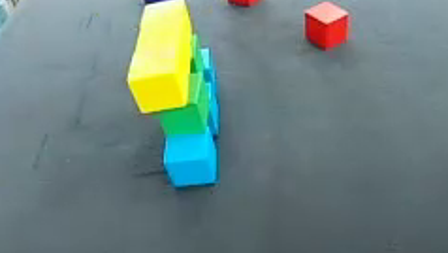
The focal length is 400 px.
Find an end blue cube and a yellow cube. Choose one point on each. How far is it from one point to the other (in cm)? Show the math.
End blue cube: at (189, 155), depth ~ 26.1 cm
Yellow cube: at (160, 65), depth ~ 22.7 cm
Difference across the image ~ 5.4 cm
Depth difference = 26.1 - 22.7 = 3.4 cm
Distance = sqrt(difference across the image**2 + depth difference**2) = sqrt(5.4**2 + 3.4**2) = 6.4 cm
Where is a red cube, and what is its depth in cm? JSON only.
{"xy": [328, 23], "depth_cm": 33.5}
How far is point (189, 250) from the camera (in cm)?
25.6
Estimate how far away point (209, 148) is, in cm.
26.7
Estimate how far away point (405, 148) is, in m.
0.29
